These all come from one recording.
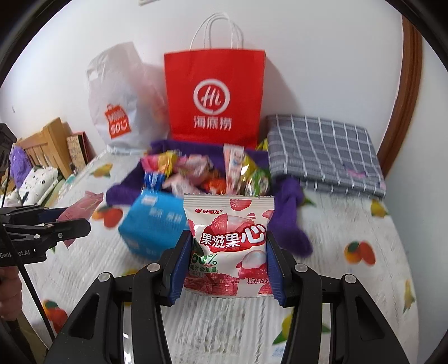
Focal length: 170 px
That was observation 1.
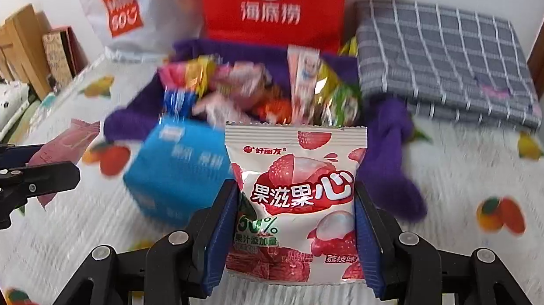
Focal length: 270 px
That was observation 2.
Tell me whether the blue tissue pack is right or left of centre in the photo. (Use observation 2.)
Left.
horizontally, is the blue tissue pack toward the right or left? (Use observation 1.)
Left.
